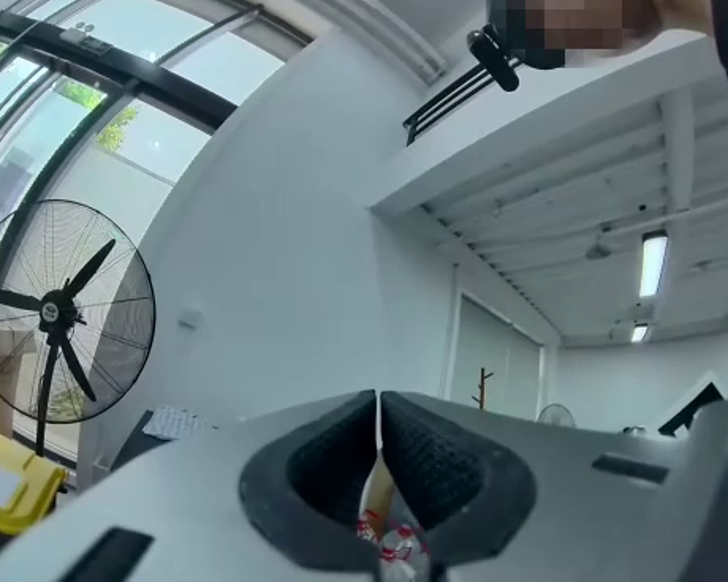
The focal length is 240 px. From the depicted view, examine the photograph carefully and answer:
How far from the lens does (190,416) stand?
0.791 metres

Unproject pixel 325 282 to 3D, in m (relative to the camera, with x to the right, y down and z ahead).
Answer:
(-0.261, -0.057, 1.592)

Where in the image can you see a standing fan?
(57, 313)

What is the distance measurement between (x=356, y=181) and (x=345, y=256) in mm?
677

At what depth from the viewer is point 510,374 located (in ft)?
10.170

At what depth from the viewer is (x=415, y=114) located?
2.109 m

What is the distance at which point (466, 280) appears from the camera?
249.5 centimetres

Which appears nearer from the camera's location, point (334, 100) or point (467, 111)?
point (467, 111)

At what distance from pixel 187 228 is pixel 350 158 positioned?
1351mm

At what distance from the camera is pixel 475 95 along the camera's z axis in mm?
1592

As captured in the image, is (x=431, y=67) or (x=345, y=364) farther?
(x=431, y=67)

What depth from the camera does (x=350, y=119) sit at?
1879mm

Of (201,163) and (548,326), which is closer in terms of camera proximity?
(201,163)

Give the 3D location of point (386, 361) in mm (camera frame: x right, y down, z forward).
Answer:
(173, 543, 1800)

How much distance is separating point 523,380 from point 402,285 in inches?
120.99

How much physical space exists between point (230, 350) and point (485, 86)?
2.742 metres

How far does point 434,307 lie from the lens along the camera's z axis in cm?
217.6

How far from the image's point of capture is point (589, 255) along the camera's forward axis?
4.572 feet
